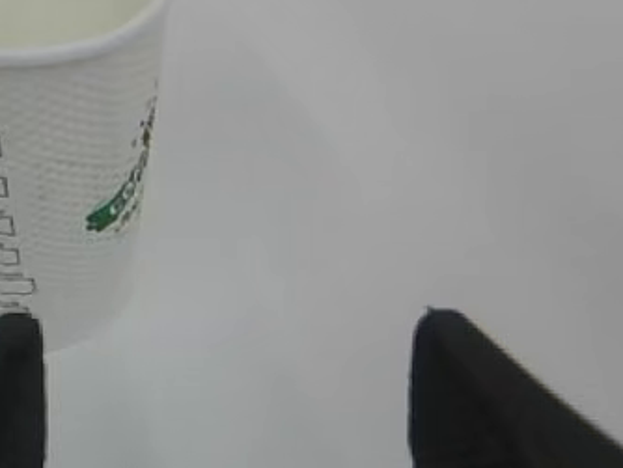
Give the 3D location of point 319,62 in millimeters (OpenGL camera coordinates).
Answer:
(4, 70, -374)

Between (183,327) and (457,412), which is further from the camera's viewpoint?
(183,327)

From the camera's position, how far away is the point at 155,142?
1.075 ft

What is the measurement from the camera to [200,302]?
0.917 ft

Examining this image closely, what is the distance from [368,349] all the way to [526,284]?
6.1 cm

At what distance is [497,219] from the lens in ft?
1.058

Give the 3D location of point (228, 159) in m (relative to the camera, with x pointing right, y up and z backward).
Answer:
(-0.030, 0.027, -0.326)

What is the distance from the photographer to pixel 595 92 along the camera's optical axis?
0.383 meters

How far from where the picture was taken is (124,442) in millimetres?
243

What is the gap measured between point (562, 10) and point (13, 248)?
0.298 meters

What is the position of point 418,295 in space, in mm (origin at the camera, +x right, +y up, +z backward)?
(33, -19, -293)

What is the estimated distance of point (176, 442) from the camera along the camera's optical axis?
246 mm

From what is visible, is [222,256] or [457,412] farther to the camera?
[222,256]

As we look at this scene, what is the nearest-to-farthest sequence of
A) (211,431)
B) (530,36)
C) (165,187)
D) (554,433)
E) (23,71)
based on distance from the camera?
1. (554,433)
2. (23,71)
3. (211,431)
4. (165,187)
5. (530,36)

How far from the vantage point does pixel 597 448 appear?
0.291ft

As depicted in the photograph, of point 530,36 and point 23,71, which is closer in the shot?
point 23,71

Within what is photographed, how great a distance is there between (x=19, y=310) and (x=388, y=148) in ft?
0.506

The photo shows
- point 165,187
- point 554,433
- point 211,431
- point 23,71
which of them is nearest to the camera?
point 554,433

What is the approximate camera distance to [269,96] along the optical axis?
35.5 cm

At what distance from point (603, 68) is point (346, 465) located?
0.226 m

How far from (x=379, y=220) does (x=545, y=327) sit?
0.061m

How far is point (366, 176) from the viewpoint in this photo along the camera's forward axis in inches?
12.95

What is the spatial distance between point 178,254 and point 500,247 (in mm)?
106
